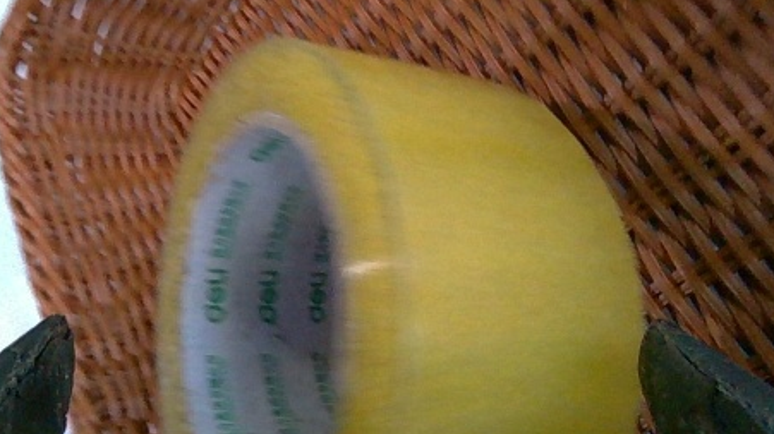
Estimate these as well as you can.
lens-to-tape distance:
9.3 cm
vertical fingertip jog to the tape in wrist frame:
up by 0.7 cm
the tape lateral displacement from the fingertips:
right by 0.6 cm
